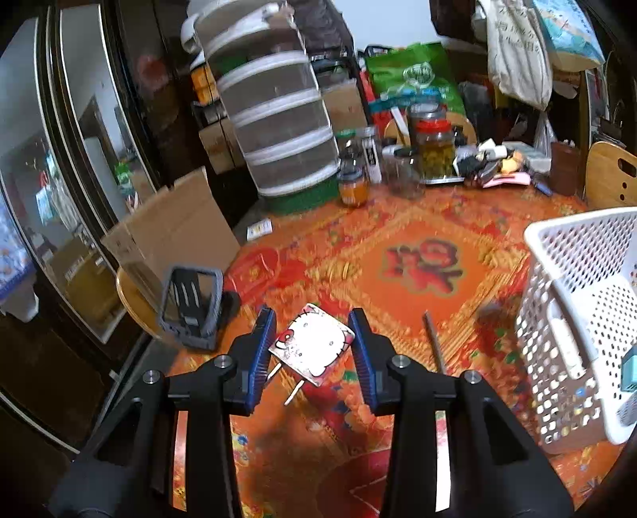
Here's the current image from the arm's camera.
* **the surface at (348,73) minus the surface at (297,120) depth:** 0.27m.
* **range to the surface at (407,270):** 0.35m.
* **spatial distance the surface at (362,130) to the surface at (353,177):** 0.15m.
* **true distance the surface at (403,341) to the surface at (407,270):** 0.12m.
